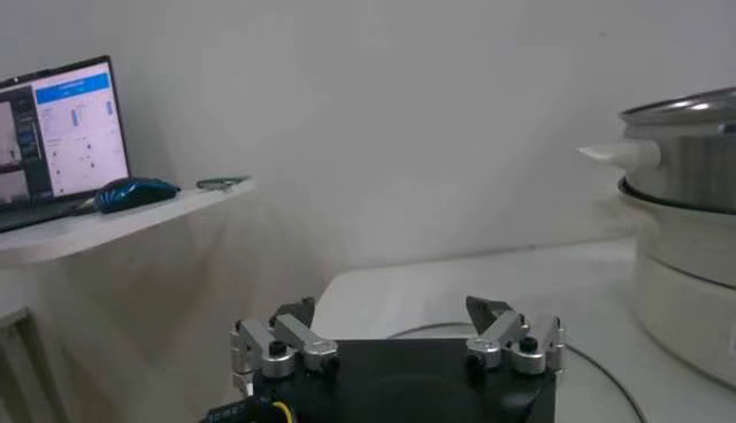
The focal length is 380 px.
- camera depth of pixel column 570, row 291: 19.2 in
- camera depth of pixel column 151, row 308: 33.6 in
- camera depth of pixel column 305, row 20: 25.5 in
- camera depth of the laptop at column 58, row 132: 27.5 in
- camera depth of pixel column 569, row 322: 16.6 in
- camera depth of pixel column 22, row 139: 28.1 in
